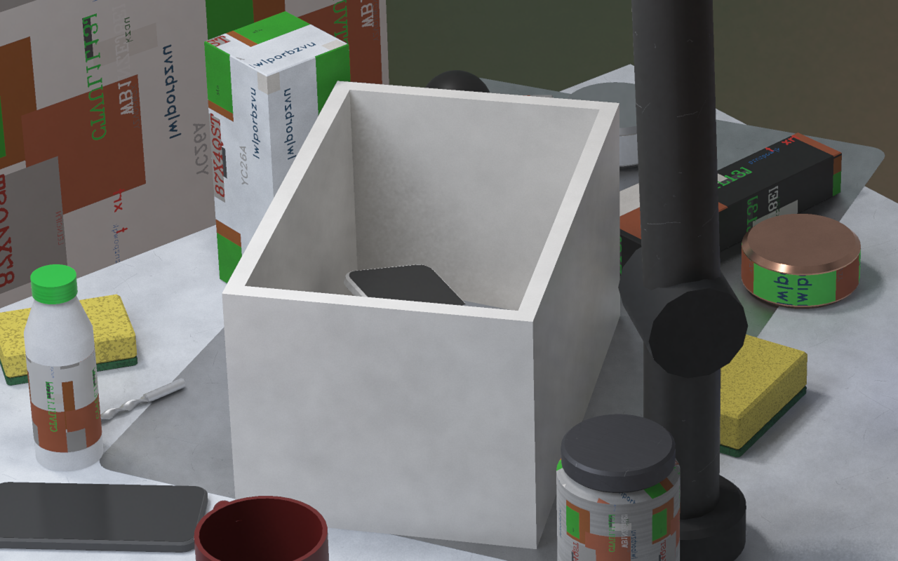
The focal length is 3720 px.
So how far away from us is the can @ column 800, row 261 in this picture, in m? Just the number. 2.63
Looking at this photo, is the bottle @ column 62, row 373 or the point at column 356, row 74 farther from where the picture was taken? point at column 356, row 74
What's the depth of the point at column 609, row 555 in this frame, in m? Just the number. 2.25
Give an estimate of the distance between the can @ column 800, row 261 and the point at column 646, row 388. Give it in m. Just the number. 0.34
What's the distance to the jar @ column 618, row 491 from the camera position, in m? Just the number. 2.23
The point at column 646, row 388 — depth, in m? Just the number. 2.32
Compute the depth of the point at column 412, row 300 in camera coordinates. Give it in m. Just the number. 2.52
